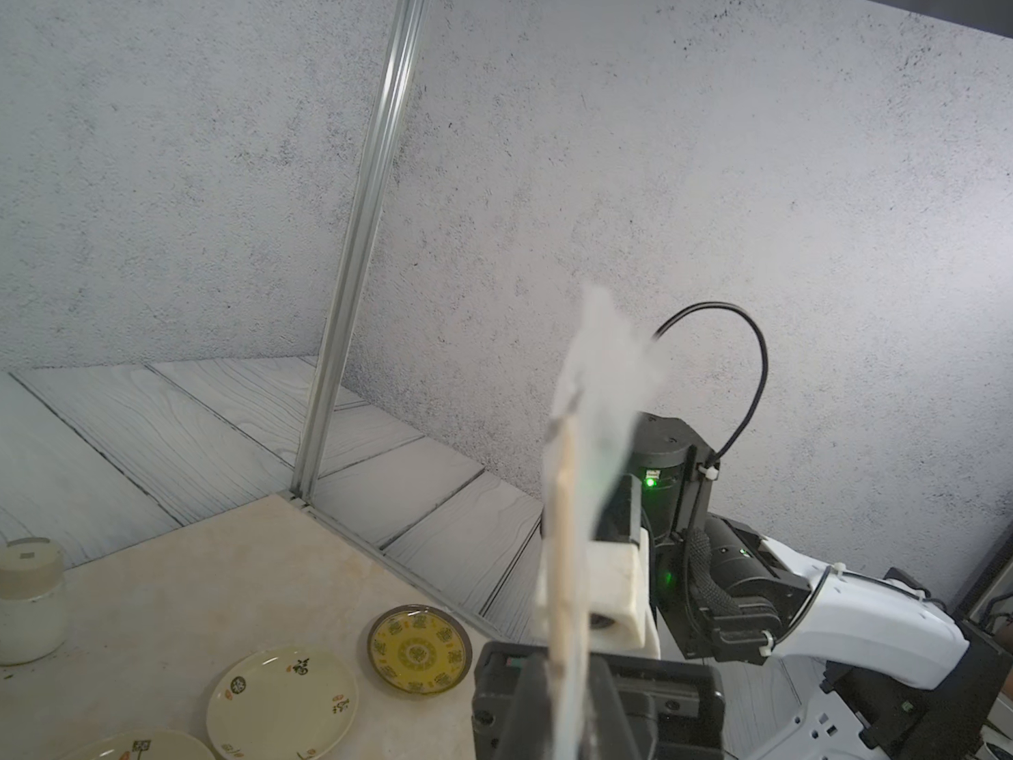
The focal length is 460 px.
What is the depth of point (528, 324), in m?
0.718
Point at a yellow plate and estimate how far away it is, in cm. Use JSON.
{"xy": [420, 651], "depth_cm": 65.7}
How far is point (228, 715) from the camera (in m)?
0.495
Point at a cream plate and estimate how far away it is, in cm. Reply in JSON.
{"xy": [283, 702], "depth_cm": 52.9}
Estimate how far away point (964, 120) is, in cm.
51.0
